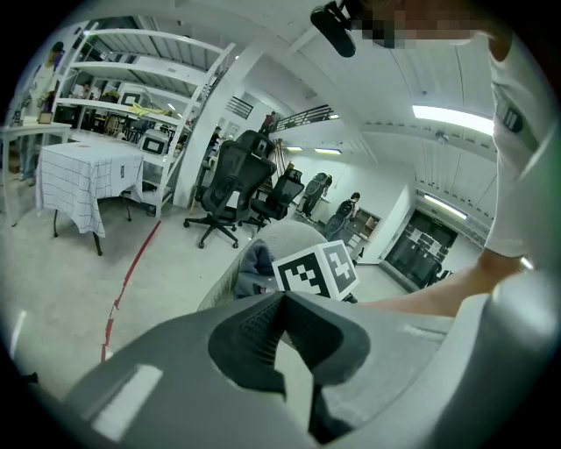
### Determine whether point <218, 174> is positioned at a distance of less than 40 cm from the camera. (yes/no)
No.

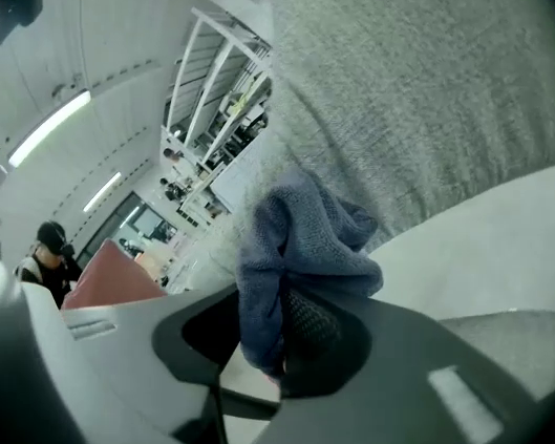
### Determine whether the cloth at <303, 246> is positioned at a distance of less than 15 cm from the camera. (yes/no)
Yes.

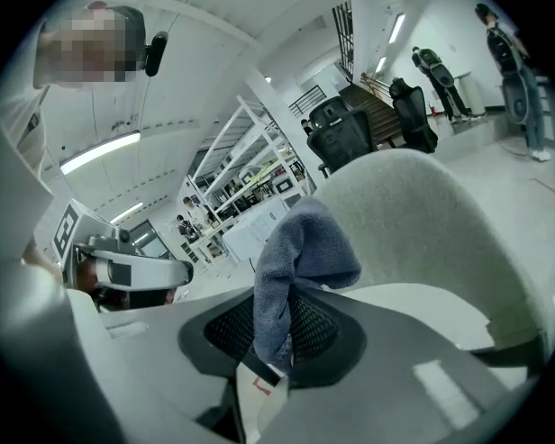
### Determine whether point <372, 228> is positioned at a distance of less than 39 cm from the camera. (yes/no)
Yes.

